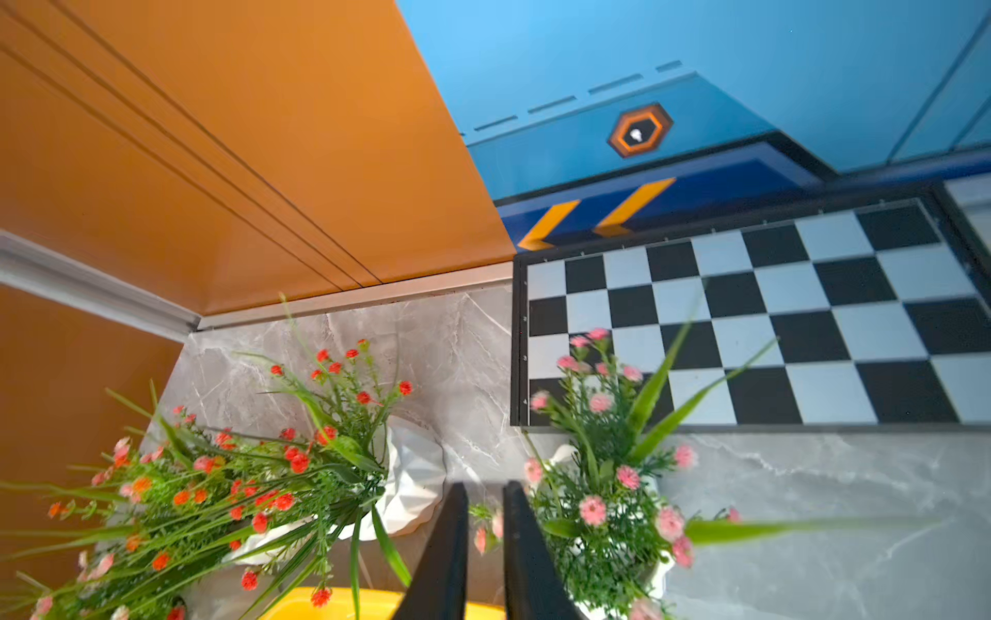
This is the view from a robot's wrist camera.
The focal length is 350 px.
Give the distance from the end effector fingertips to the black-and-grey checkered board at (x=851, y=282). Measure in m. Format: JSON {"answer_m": 0.299}
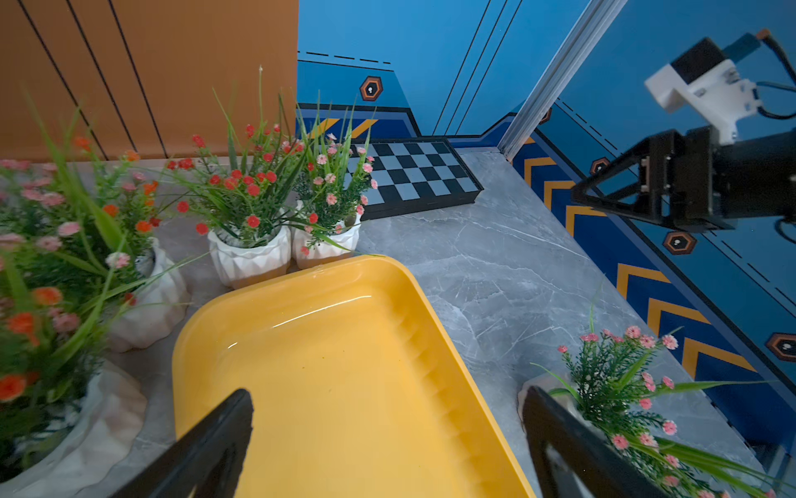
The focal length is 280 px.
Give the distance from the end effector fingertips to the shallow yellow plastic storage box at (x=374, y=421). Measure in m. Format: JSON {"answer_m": 0.249}
